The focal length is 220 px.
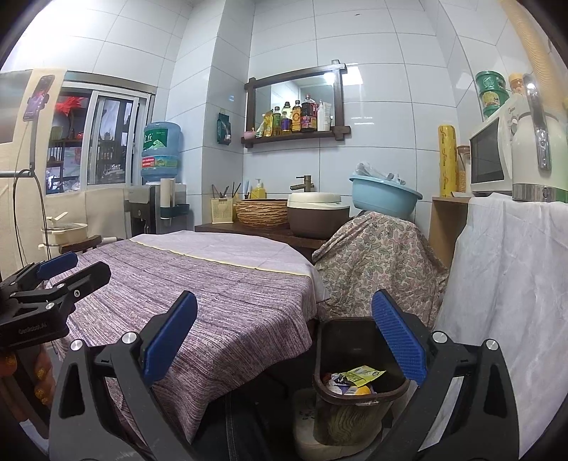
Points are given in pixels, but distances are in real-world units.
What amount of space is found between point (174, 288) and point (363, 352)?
556 millimetres

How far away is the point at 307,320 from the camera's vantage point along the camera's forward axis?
16.04 inches

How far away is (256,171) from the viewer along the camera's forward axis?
1.504 meters

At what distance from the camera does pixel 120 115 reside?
43.86 inches

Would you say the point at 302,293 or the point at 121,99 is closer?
the point at 302,293

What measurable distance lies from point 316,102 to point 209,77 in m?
0.722

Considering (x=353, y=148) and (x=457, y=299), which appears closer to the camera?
(x=457, y=299)

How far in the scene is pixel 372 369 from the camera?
0.500m

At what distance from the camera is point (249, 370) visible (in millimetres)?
293

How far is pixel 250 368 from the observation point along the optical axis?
0.961 feet

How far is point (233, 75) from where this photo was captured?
1.286 metres

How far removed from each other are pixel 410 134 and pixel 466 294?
1.005 m

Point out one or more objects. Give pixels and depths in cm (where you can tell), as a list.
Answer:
- microwave (492,156)
- blue basin (385,199): 79.3 cm
- dark brown trash bin (355,358): 56.9 cm
- white-draped counter (515,277)
- yellow-green wrapper (364,375): 47.2 cm
- round table (213,284): 43.7 cm

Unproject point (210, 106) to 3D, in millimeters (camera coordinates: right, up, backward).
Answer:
(-472, 781, -1180)

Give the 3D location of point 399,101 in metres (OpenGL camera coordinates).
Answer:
(0.680, 0.754, -0.992)

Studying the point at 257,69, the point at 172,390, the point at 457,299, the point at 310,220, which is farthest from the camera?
the point at 257,69

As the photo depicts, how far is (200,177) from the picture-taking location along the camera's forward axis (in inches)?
48.49

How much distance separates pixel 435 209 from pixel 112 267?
1.431 metres
